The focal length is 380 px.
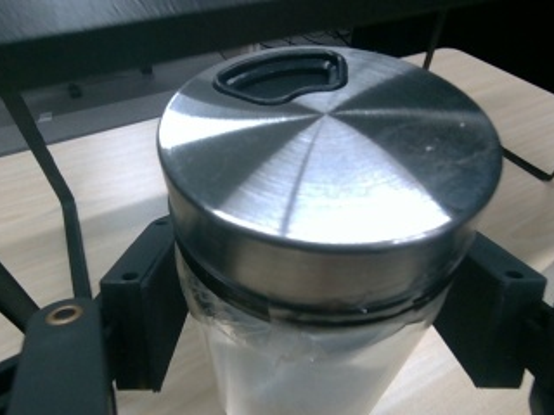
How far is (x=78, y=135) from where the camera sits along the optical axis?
1523mm

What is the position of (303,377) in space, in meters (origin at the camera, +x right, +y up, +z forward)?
(0.005, -0.033, 0.072)

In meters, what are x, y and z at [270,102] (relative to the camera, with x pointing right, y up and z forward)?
(-0.001, 0.019, 0.068)

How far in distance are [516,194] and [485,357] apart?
394mm

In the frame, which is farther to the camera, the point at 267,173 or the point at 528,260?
the point at 528,260

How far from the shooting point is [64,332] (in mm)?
60

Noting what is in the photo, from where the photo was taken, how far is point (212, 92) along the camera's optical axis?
7.0cm

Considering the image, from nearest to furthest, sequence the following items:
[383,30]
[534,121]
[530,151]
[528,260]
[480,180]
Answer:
1. [480,180]
2. [528,260]
3. [530,151]
4. [534,121]
5. [383,30]

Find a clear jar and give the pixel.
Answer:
(314,363)

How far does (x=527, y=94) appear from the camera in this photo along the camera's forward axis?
1.852 feet

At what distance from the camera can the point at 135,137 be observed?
463 millimetres

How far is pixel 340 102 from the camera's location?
2.68 inches

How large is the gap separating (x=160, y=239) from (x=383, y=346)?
52 millimetres

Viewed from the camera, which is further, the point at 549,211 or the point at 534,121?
the point at 534,121

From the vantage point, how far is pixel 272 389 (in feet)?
0.255

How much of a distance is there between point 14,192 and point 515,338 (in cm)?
45.5

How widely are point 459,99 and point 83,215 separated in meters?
0.375

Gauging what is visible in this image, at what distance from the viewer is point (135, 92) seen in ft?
5.810
